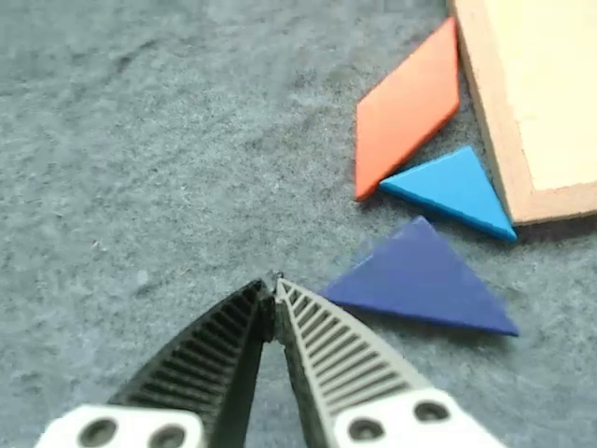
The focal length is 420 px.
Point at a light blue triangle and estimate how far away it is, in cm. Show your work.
Pixel: (451, 191)
Edge pixels: (445, 216), (472, 148)
Span in pixels = √((472 - 445)² + (216 - 148)²) = 73 px
Actual span ≈ 2.5 cm
Depth = focal length × actual span / span in pixels = 420 × 2.5 / 73 = 14.4 cm
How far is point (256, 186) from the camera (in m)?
0.163
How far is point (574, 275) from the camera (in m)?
0.141
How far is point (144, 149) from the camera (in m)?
0.172
